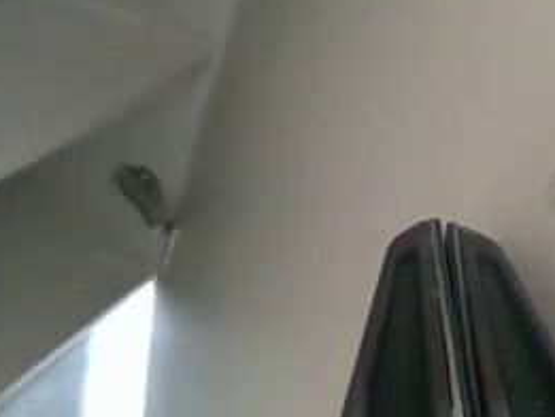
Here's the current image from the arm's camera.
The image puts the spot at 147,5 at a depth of 0.567 metres.
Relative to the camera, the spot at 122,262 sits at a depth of 0.756 metres.
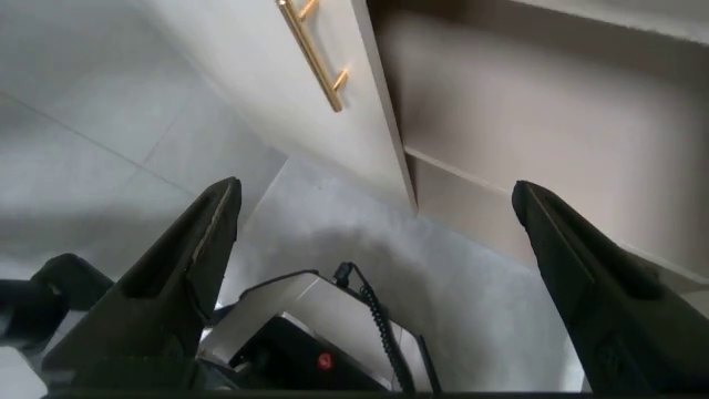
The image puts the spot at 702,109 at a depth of 0.448 metres.
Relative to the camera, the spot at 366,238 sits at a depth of 0.946 metres.
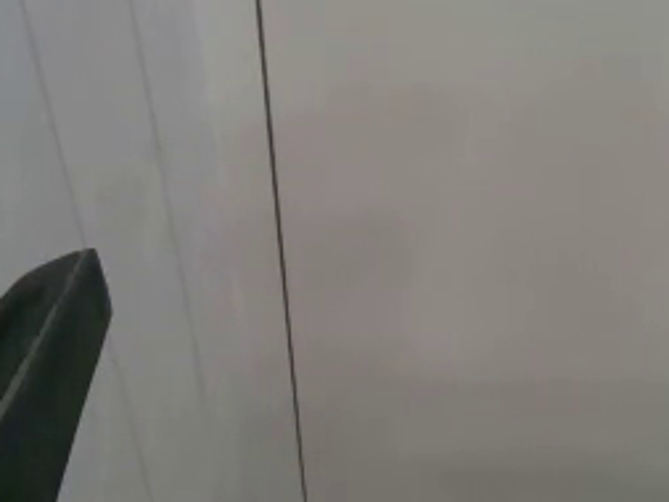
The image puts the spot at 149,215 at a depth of 0.418 metres.
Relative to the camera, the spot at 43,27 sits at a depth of 0.298 metres.
